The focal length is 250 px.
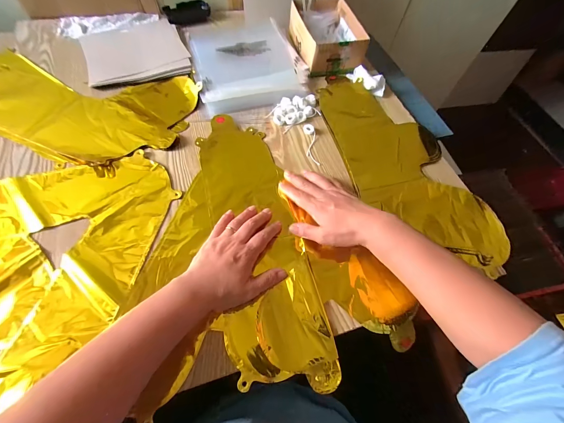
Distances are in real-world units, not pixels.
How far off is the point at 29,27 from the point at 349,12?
2.443ft

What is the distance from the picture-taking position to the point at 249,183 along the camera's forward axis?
423 mm

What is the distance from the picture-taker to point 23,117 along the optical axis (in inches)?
18.13

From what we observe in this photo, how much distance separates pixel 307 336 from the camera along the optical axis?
1.015 feet

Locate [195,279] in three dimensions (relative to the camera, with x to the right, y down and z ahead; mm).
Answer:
(-99, 79, 292)

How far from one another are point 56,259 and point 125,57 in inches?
17.66

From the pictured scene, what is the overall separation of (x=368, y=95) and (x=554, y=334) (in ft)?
1.568

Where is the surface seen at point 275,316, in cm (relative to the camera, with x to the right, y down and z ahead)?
(-0.8, 13.1, 31.7)

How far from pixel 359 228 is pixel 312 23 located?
0.522m

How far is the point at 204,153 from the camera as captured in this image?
44.4cm

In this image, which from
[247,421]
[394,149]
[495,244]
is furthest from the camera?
[394,149]

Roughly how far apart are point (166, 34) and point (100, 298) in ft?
1.956

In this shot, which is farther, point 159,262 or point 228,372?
point 159,262

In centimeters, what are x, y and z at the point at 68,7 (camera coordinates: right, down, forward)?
(-50.6, -48.5, 60.4)

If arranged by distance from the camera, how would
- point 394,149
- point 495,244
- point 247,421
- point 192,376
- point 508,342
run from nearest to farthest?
point 508,342, point 192,376, point 247,421, point 495,244, point 394,149

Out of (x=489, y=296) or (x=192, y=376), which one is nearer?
(x=489, y=296)

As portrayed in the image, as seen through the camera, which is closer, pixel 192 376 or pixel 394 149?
pixel 192 376

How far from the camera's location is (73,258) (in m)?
0.342

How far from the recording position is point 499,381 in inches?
9.02

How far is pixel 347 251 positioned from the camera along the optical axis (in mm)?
379

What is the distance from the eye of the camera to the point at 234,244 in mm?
332

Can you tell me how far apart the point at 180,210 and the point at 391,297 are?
330mm

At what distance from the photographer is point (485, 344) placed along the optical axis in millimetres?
253
